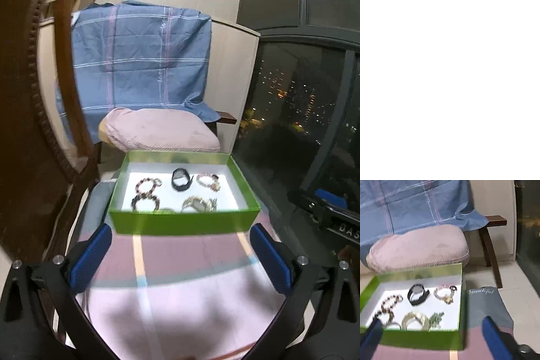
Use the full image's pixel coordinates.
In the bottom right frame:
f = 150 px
### camera to the surface at column 488, row 222 longer than camera to the surface at column 486, row 310?
yes

### I'd like to know which is nearer the camera: the surface at column 408, row 229 or the surface at column 412, row 240.
surface at column 412, row 240

### So which is further, the surface at column 534, row 314 or the surface at column 387, row 347?
surface at column 534, row 314

### Estimate the camera's range to the surface at column 453, row 220. Measure in meters. Number only.
0.952

